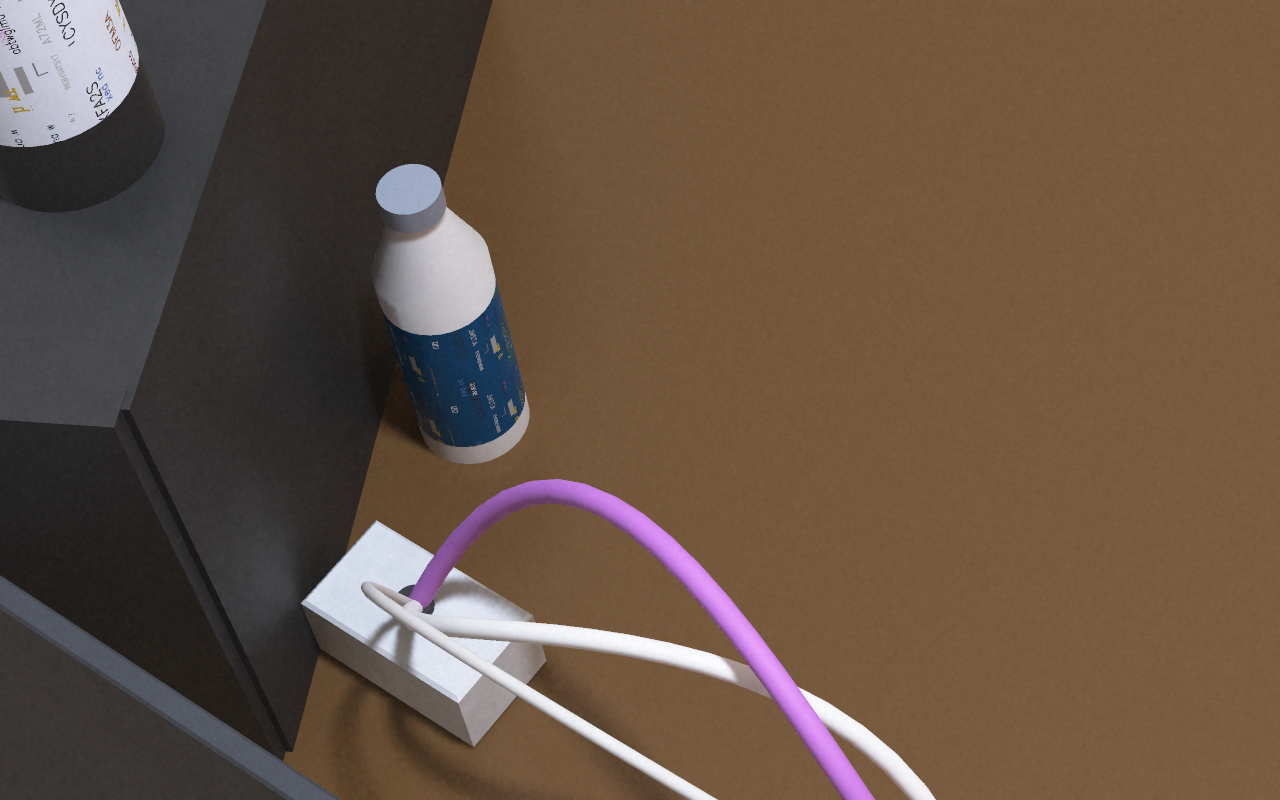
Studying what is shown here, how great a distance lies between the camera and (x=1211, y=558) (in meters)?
1.188

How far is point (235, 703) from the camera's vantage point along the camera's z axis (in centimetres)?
113.2

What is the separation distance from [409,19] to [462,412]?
0.699 ft

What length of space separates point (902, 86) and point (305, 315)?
39.3cm

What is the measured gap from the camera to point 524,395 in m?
1.268

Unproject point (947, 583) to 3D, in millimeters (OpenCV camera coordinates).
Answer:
(145, 87, 1196)

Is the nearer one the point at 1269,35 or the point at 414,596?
the point at 414,596

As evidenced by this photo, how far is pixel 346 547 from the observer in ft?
4.090

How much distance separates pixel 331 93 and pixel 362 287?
110mm

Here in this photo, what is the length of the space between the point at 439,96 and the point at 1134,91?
1.226 ft

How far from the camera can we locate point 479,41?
1.436 meters

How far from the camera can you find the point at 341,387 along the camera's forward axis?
48.13 inches

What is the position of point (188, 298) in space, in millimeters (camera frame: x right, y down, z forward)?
(-181, -41, 1016)

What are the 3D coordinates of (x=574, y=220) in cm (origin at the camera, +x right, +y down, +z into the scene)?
(-3.5, -9.6, 135.5)

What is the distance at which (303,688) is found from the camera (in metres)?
1.194

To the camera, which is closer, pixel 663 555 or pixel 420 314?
pixel 663 555

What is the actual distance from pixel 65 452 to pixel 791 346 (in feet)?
1.422

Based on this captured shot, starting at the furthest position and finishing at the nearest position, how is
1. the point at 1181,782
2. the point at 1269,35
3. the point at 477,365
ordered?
1. the point at 1269,35
2. the point at 477,365
3. the point at 1181,782

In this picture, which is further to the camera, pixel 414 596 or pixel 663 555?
pixel 414 596

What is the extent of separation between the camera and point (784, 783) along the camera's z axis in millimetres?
1145

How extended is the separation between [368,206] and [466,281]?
10.4 cm

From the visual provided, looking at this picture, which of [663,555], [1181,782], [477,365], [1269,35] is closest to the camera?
[663,555]

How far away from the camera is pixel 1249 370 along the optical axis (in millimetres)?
1247
